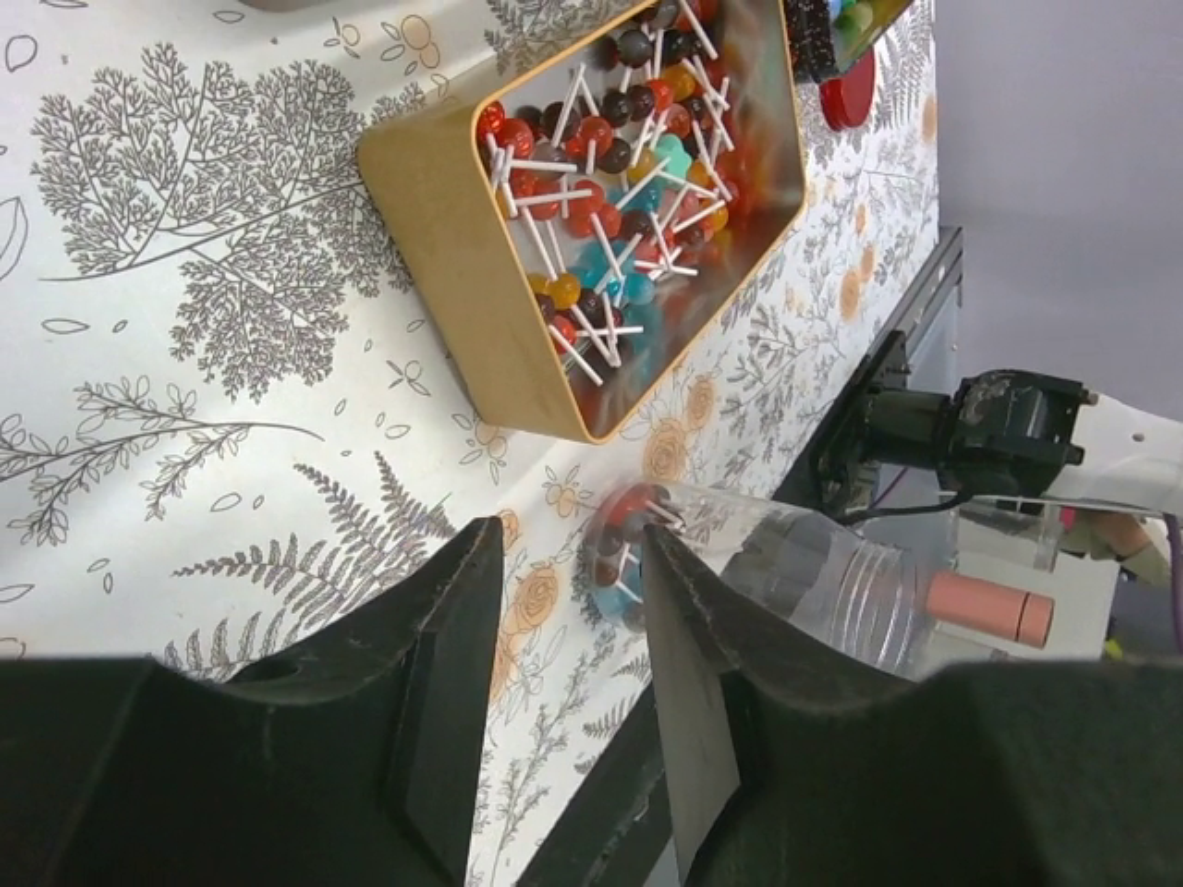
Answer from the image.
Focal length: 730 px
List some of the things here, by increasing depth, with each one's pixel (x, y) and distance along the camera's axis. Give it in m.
gold rectangular box: [426, 174]; 0.199 m
clear plastic jar: [862, 599]; 0.261 m
red lid: [847, 102]; 0.451 m
clear plastic jar: [1017, 533]; 0.925 m

